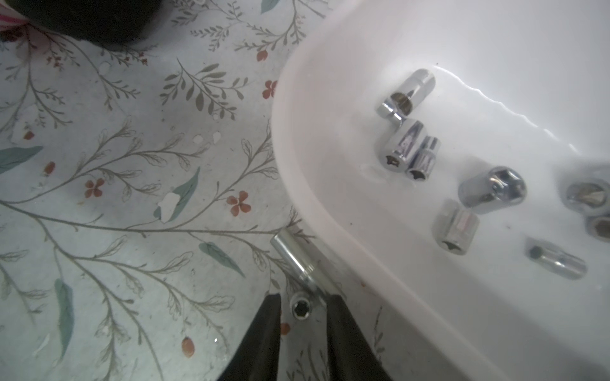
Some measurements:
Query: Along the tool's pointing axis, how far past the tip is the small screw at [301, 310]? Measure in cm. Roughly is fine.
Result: 1 centimeter
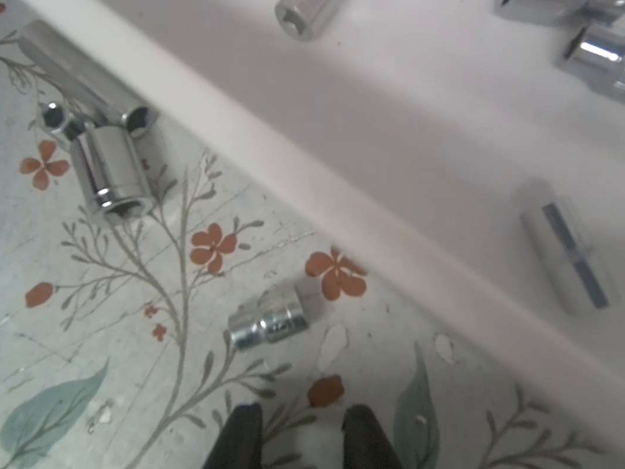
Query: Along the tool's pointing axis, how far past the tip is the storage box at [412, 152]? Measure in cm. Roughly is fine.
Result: 5 centimeters
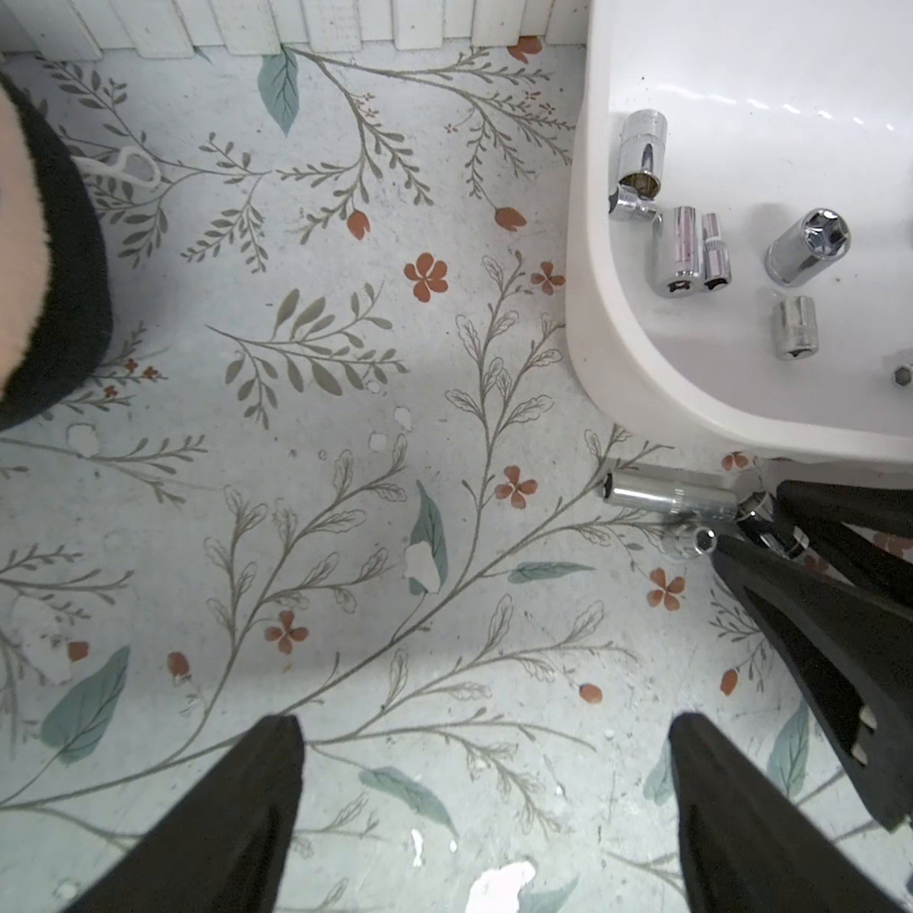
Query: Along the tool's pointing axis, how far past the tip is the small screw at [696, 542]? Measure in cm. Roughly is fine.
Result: 8 centimeters
